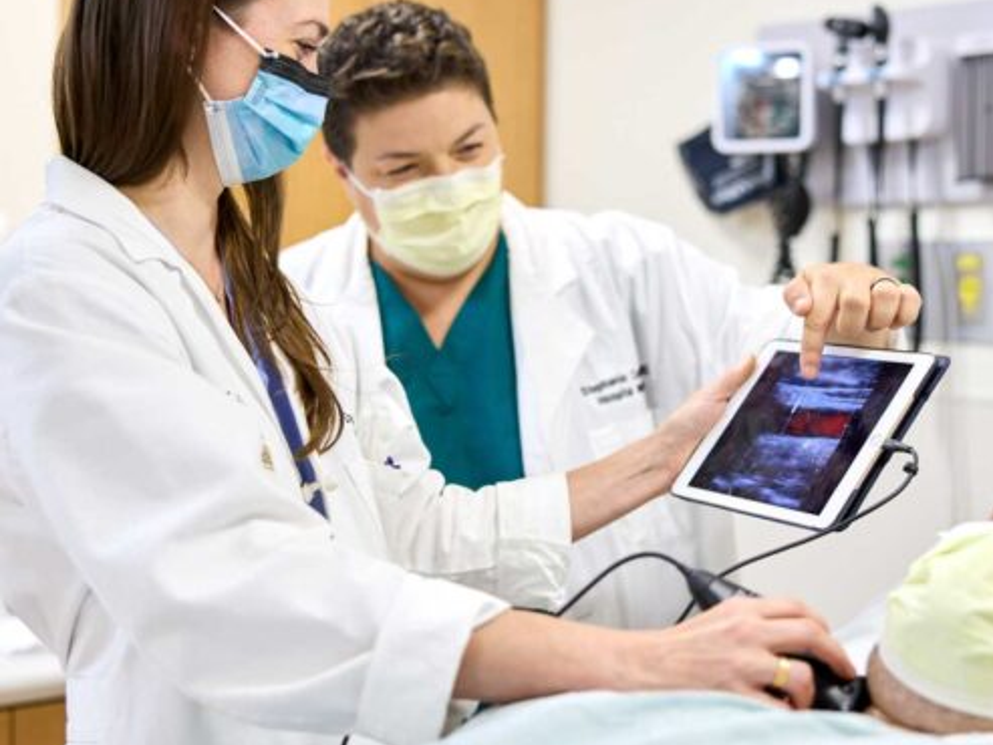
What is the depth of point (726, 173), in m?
2.582
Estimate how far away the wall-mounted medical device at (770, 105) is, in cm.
243.6
